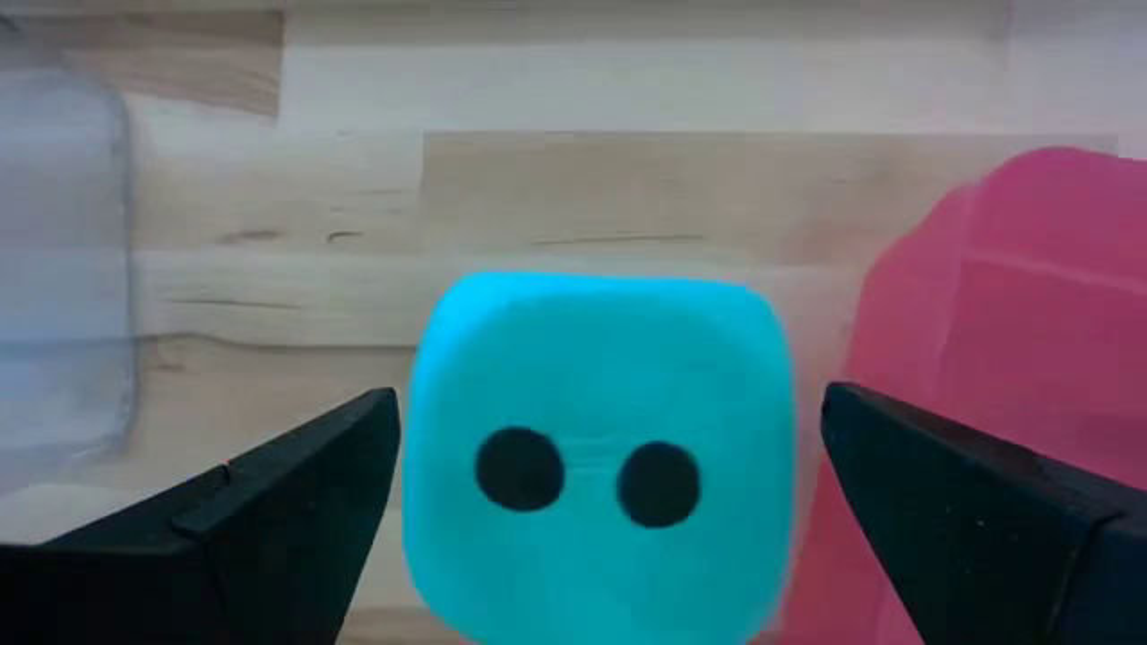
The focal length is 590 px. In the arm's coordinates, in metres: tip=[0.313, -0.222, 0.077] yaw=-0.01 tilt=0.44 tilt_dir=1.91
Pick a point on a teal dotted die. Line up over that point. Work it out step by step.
Teal dotted die: at (599, 468)
Where the gripper would land: (631, 416)
Error right in the picture ≈ -0.006 m
Error up in the picture ≈ -0.010 m
Picture right, in the arm's axes = (cos(yaw), sin(yaw)) = (cos(-0.01), sin(-0.01)) = (1.000, -0.010)
Picture up, in the arm's axes = (-sin(yaw), cos(yaw)) = (0.010, 1.000)
Move = error right × picture right + error up × picture up = -0.006 × (1.000, -0.010) + (-0.010) × (0.010, 1.000) = (-0.006, -0.010) m
Goal = tip + move = (0.313, -0.222) + (-0.006, -0.010) = (0.307, -0.232) m
Length of the move = √((-0.006)² + (-0.010)²) = 0.012 m
Lined up to begin with (within 0.02 m)? 0.012 < 0.02, so yes
